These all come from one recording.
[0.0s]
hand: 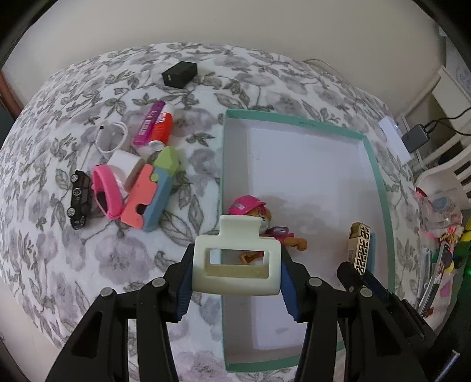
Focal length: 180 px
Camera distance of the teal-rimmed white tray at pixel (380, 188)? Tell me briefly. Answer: The teal-rimmed white tray at pixel (380, 188) sits about 21.0 cm away.
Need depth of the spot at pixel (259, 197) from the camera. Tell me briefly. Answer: The depth is 20.8 cm.
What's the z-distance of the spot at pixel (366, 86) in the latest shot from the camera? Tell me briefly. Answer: Approximately 34.9 cm.
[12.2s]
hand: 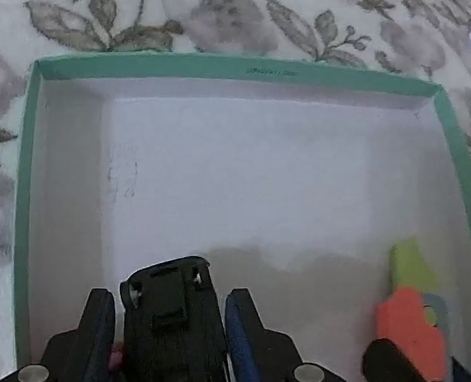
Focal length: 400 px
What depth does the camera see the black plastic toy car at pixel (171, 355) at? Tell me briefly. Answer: The depth is 10.9 cm.
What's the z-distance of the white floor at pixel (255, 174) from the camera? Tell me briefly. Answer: Looks like 19.8 cm.
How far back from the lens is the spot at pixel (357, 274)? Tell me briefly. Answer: It's 19.6 cm away.
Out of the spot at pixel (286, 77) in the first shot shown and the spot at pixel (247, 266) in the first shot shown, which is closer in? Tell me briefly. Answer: The nearer one is the spot at pixel (247, 266) in the first shot shown.
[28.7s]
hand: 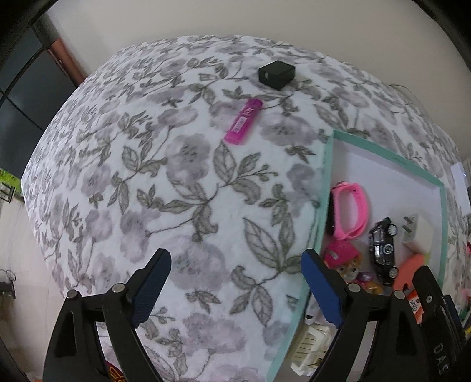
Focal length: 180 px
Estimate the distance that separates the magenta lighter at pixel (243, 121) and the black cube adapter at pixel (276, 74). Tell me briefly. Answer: Looks like 10.1 cm.
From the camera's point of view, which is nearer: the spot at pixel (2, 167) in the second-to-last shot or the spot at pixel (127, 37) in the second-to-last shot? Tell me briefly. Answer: That's the spot at pixel (2, 167) in the second-to-last shot.
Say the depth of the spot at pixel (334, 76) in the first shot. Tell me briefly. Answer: Approximately 33.6 cm.
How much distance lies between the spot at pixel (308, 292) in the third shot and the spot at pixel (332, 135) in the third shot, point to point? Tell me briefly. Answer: Straight line: 16.6 cm.
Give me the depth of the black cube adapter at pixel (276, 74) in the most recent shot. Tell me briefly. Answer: Roughly 21.7 cm from the viewpoint.
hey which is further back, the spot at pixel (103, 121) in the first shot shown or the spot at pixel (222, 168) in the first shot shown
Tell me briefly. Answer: The spot at pixel (103, 121) in the first shot shown is more distant.
